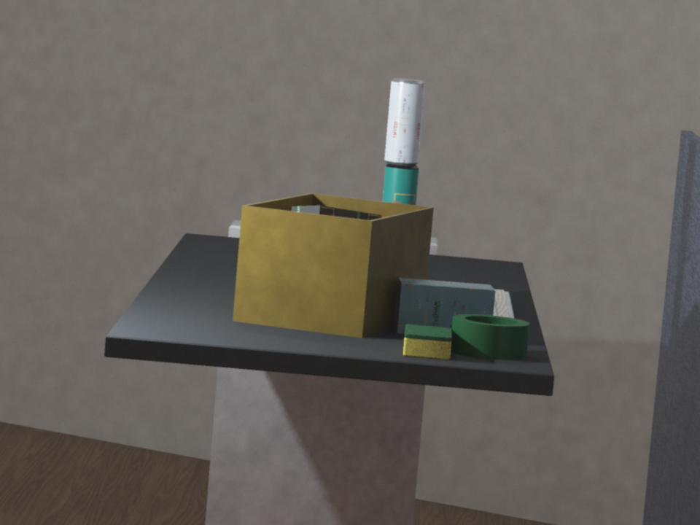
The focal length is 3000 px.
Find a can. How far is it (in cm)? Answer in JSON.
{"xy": [405, 122], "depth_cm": 469.8}
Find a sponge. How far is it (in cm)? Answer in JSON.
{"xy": [427, 342], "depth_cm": 417.8}
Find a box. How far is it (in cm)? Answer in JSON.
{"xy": [439, 302], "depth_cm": 440.2}
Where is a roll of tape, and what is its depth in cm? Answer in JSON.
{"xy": [489, 337], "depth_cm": 422.1}
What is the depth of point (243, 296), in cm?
438.0
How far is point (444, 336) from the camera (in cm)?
418.2
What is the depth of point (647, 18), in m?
7.627
